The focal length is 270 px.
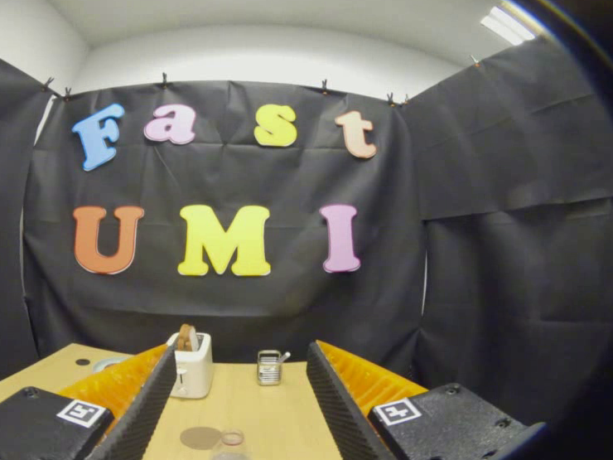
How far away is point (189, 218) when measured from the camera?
94.9 centimetres

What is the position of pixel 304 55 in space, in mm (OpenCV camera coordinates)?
(70, -1203, 1330)

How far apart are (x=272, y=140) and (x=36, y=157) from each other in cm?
114.2

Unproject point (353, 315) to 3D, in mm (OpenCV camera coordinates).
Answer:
(203, 386, 1042)

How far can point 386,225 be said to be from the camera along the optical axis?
3.776ft

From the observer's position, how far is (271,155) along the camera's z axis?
107.8 centimetres

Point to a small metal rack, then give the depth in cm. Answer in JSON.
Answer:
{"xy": [270, 366], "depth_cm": 70.4}

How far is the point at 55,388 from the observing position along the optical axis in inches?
14.26

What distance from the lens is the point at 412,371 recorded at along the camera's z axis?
42.17 inches

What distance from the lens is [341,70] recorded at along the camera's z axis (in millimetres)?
1357

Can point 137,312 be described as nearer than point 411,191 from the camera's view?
Yes

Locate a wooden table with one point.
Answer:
(282, 447)

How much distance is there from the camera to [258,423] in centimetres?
47.6

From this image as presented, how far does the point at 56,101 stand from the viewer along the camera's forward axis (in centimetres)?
82.5

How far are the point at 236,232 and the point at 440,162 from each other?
96.1 centimetres

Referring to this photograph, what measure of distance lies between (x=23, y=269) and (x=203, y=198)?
908 millimetres

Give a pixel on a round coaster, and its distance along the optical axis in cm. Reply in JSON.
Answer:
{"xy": [200, 438], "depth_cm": 38.0}

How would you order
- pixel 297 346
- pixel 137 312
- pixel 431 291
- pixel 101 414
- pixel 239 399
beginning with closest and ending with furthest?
pixel 101 414
pixel 239 399
pixel 137 312
pixel 297 346
pixel 431 291

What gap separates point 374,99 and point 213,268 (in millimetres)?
1269

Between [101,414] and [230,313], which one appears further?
[230,313]
